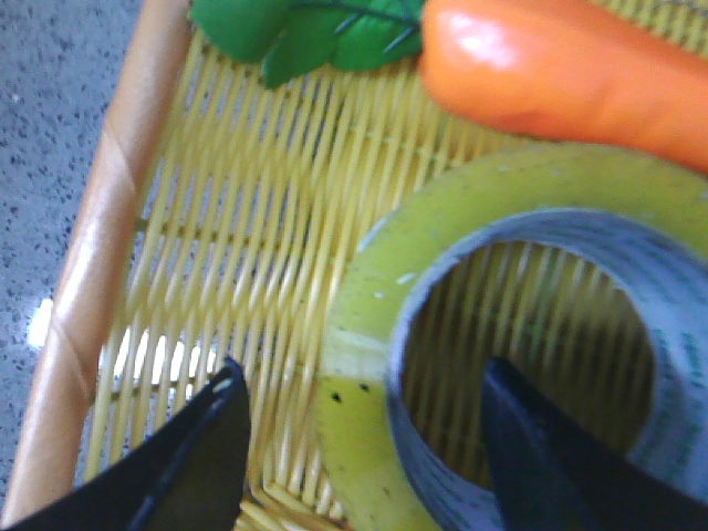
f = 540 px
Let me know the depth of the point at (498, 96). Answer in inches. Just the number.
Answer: 6.0
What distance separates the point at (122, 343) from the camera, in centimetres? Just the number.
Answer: 13.0
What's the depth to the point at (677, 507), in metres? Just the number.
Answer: 0.063
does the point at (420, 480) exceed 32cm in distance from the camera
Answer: Nope.
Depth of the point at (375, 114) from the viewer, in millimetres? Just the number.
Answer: 180
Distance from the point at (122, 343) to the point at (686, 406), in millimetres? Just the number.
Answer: 147
